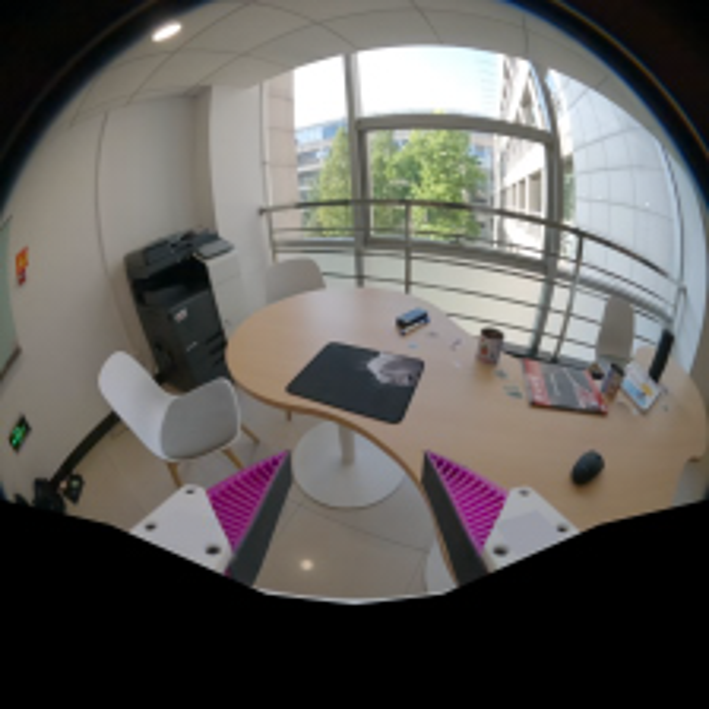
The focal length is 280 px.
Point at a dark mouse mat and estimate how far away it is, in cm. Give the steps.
Position in the image: (349, 384)
Opposite edges: (304, 366), (412, 393)
Apparent span = sqrt((412 - 304)^2 + (393 - 366)^2) = 111 px
Physical span ≈ 29.5 cm
Depth = focal length * physical span / apparent span = 280 * 29.5 / 111 = 74.4 cm
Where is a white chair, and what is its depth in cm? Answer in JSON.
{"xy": [166, 413], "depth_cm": 101.5}
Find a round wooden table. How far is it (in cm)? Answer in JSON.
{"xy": [476, 444], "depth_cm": 49.8}
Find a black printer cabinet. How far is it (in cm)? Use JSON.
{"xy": [175, 305], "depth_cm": 132.5}
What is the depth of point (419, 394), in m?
0.641
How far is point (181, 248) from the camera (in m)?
1.397
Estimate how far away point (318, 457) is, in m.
1.365
